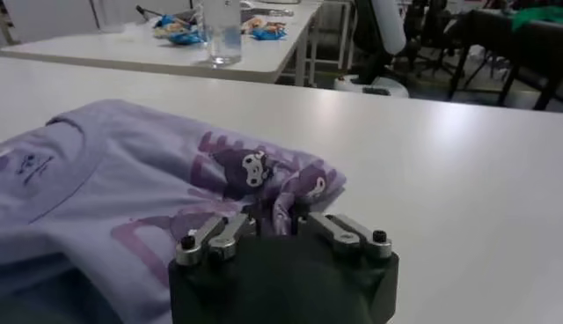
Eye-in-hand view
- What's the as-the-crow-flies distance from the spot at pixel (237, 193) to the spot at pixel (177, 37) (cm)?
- about 62.1 centimeters
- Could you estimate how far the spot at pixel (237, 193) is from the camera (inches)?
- about 9.9 inches
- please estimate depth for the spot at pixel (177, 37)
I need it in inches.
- about 28.3 inches
